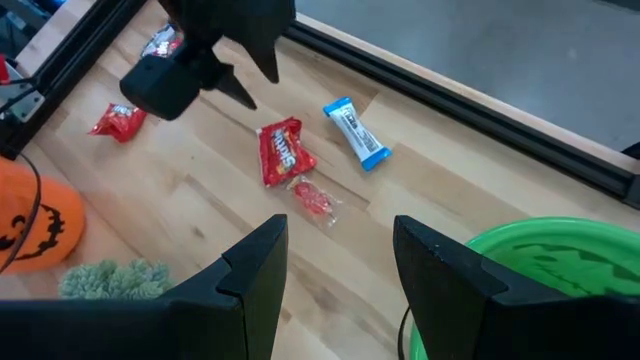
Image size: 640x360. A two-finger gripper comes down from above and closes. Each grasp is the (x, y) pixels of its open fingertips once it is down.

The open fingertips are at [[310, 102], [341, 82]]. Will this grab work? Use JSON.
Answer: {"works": false, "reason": "misses"}

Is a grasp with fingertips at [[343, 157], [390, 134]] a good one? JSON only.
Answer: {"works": true}

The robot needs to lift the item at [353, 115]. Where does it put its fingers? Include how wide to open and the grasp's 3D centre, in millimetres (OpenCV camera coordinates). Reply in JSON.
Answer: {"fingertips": [[339, 145], [372, 123]], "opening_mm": 45, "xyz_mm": [43, -50, 374]}

